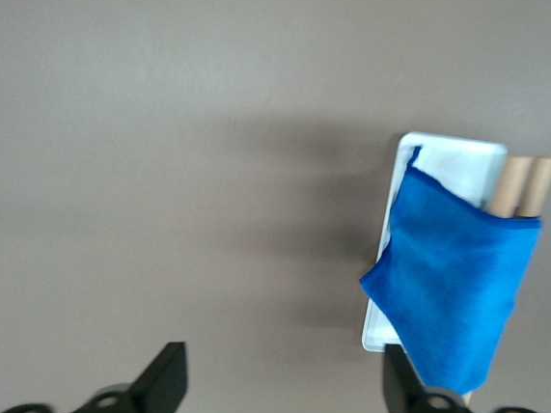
### Give the vertical distance between the gripper's pointing direction and the towel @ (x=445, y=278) in the hand-mounted camera view. Answer in millimetres.
13 up

### How far to the left or right of where the gripper is pointing is the towel? Answer in millimetres.
117 to the right

### how far forward must the claw go to be level with the towel
Answer in millimetres. Number only.
127

